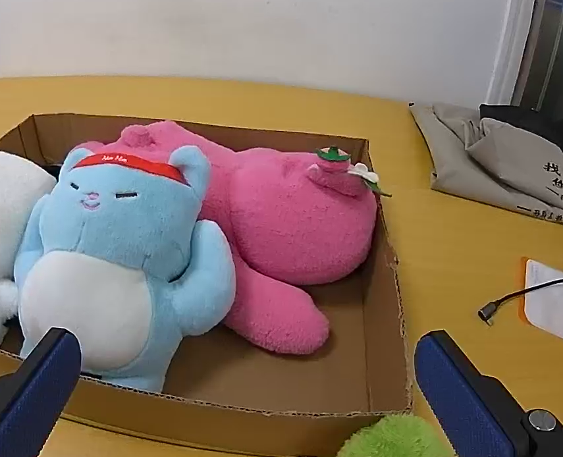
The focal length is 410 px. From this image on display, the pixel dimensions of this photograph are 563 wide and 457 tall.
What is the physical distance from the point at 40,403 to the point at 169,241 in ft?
0.606

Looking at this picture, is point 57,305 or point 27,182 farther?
point 27,182

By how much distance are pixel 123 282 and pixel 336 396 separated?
0.175m

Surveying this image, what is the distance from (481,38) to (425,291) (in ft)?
2.232

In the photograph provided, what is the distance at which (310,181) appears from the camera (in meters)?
0.316

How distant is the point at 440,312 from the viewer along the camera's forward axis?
0.371 metres

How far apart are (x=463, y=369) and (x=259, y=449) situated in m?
0.194

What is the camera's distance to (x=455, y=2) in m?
0.713

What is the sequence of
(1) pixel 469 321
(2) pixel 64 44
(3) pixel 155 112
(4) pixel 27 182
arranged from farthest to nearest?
(2) pixel 64 44, (3) pixel 155 112, (1) pixel 469 321, (4) pixel 27 182

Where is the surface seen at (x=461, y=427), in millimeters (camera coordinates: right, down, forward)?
(43, 47, 80)

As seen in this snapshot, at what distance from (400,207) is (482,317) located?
193 millimetres

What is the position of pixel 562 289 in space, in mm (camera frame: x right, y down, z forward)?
(344, 77, 400)

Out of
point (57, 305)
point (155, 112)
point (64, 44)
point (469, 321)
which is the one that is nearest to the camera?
point (57, 305)

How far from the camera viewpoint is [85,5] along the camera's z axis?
0.723m

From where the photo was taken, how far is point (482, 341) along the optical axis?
344 mm

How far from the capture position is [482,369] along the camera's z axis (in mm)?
318

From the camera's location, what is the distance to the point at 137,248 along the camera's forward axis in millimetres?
241

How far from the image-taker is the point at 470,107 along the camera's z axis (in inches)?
33.84

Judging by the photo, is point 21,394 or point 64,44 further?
point 64,44

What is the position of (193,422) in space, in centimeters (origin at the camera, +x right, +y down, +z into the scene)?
(-4.9, 11.5, 21.4)

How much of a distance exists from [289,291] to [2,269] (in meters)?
0.231

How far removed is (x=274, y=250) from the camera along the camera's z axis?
0.320 metres
